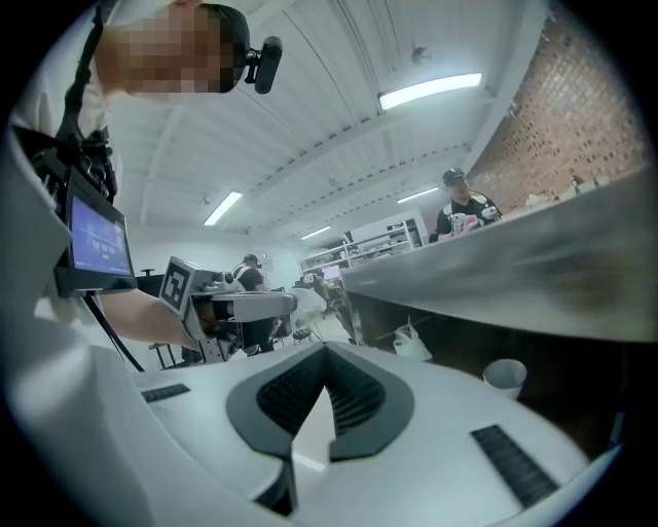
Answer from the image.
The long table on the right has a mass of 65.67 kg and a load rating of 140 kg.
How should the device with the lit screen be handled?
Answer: Hold it by its edges and avoid pressing on the display.
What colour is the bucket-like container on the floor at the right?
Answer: White
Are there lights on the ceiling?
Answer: Yes, there are long bright lights on the ceiling.
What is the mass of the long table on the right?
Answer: The long table on the right has a mass of 65.67 kg.
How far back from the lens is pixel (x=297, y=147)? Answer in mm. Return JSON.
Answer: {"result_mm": 1873}
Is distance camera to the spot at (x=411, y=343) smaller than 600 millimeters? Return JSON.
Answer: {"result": true}
